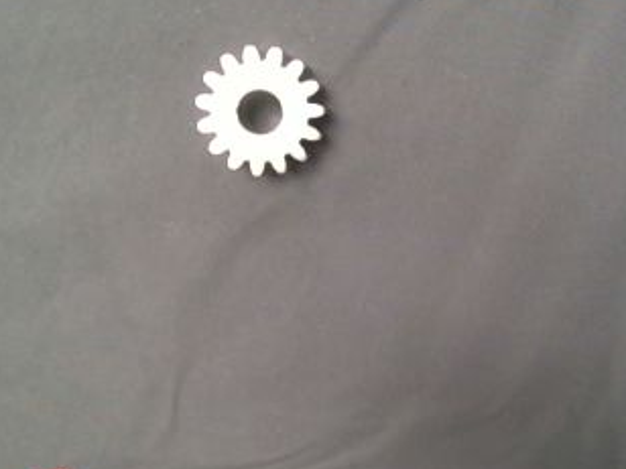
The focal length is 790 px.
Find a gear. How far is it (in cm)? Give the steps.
Position in the image: (257, 80)
Edge pixels: (255, 47), (265, 166)
Span in pixels = sqrt((265 - 255)^2 + (166 - 47)^2) = 119 px
Physical span ≈ 3.8 cm
Distance from the camera = focal length * physical span / span in pixels = 790 * 3.8 / 119 = 25.2 cm
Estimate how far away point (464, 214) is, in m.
0.29
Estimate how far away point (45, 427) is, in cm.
30.5
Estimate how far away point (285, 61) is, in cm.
27.4
